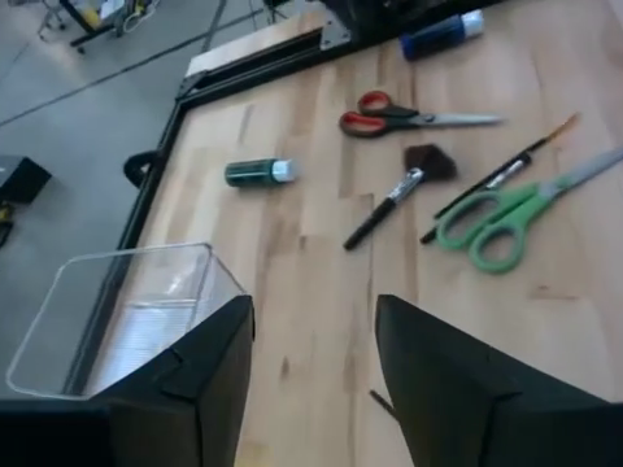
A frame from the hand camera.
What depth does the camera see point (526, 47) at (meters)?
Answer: Around 0.507 m.
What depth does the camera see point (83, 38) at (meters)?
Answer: Around 4.112 m.
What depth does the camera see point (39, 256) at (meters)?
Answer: Around 2.365 m.
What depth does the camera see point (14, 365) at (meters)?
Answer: Around 0.419 m.
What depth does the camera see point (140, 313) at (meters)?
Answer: Around 0.525 m.
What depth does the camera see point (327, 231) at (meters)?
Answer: Around 0.476 m.
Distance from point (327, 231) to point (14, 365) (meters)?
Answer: Around 0.367 m.
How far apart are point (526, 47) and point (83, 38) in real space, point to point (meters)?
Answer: Around 4.783 m.
